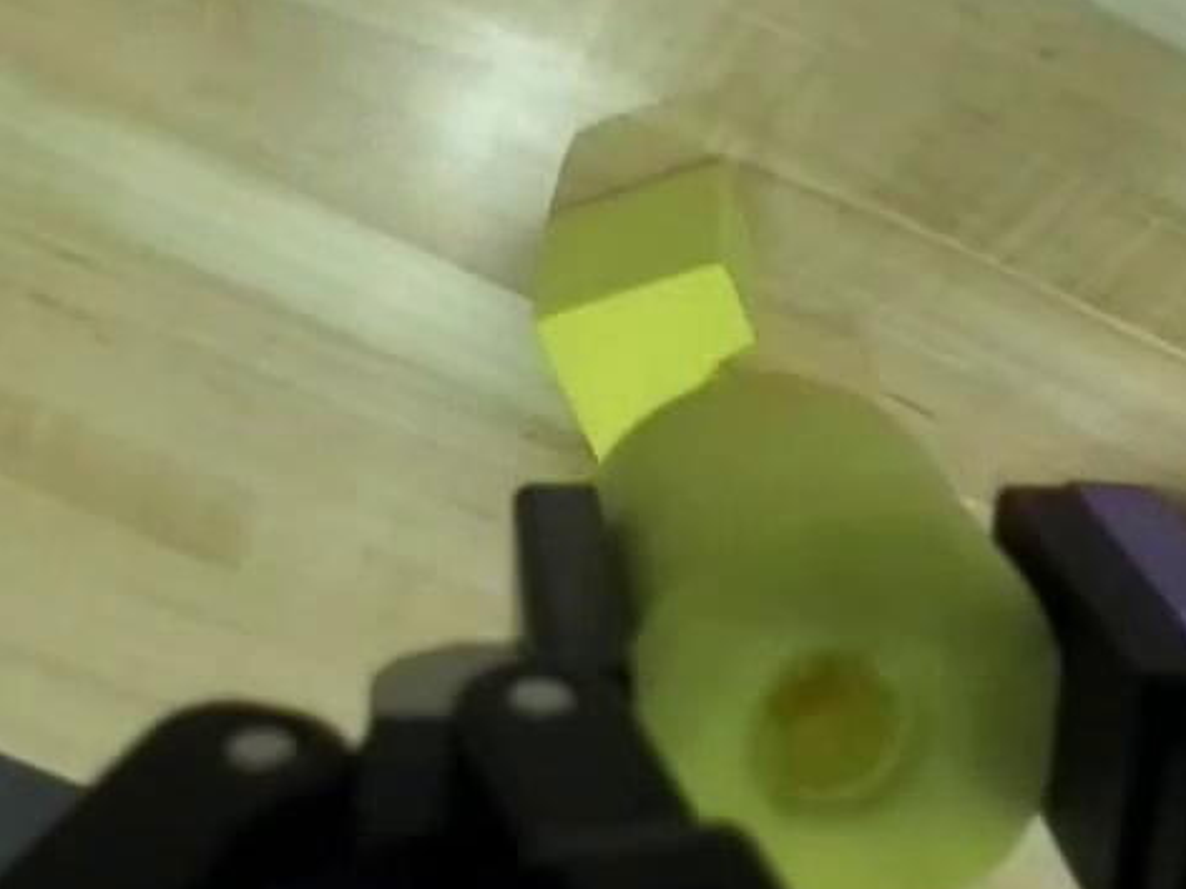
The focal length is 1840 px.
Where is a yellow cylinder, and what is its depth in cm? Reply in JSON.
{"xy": [840, 624], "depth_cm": 14.2}
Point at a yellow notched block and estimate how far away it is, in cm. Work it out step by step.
Location: (639, 272)
Edge pixels: (544, 345), (743, 280)
Size in pixels = √((743 - 544)² + (345 - 280)²) = 209 px
Real size ≈ 3.7 cm
Distance from the camera = focal length · real size / size in pixels = 1840 · 3.7 / 209 = 32.6 cm
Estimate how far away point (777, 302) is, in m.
0.368
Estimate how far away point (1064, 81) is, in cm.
33.1
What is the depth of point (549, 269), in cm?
34.4
